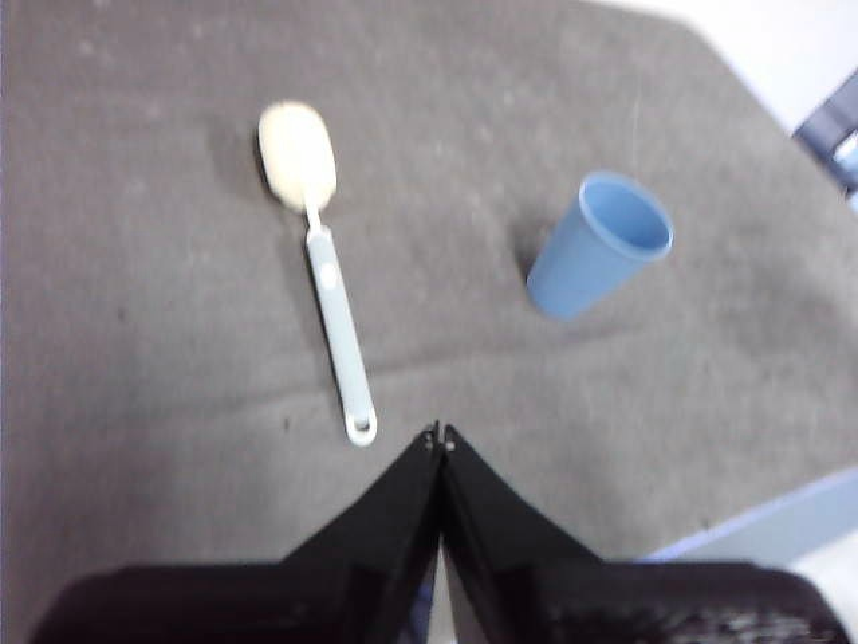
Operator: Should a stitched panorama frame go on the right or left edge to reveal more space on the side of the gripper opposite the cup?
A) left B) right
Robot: A) left
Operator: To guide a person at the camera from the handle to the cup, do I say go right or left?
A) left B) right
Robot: B) right
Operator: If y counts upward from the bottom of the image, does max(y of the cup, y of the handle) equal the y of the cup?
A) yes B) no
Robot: A) yes
